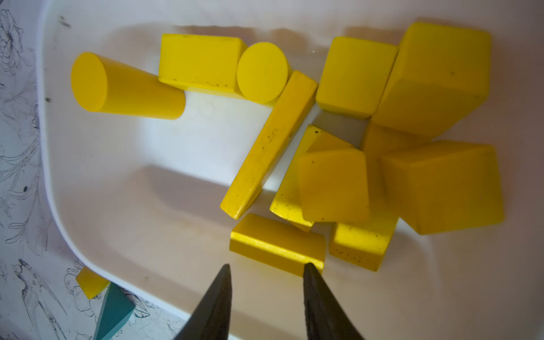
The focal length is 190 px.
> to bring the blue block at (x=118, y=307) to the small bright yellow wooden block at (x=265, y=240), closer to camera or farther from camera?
Closer.
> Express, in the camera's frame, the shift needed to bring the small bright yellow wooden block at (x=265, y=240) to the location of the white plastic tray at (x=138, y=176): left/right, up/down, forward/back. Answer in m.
Left 0.115 meters, up 0.035 meters and forward 0.053 meters.
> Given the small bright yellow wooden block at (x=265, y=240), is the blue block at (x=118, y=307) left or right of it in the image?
Left.
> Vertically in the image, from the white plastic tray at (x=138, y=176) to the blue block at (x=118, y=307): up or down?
Down.
